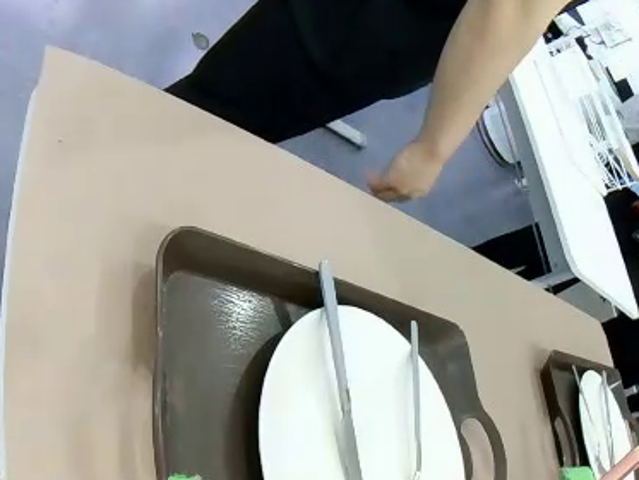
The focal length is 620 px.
Is the point at (108,441) nearer the camera than the dark brown rectangular handled tray located at (206,326) is? Write 1 for yes and 0 for no.
1

Does the round white plate located at (297,477) sit beyond the 0.6m mark from the camera? Write 1 for yes and 0 for no.
0

Given the point at (477,213) and the silver knife located at (346,410), return the one closer to the camera. Answer in a sentence.
The nearer to the camera, of the point at (477,213) and the silver knife located at (346,410), is the silver knife located at (346,410).

please estimate depth for the point at (513,432)
In meters, please. Tell me briefly.
The point at (513,432) lies at roughly 0.700m from the camera.

Are the camera and the point at (638,74) more than 2m apart? Write 1 for yes and 0 for no.
1

How far is the point at (209,384) from where the picture was taken in meters? Tell me briefly.
The point at (209,384) sits 0.402m from the camera.

Find the depth of the point at (55,201). In meters, please. Answer in a sentence.
In camera coordinates, the point at (55,201) has a depth of 0.373m.

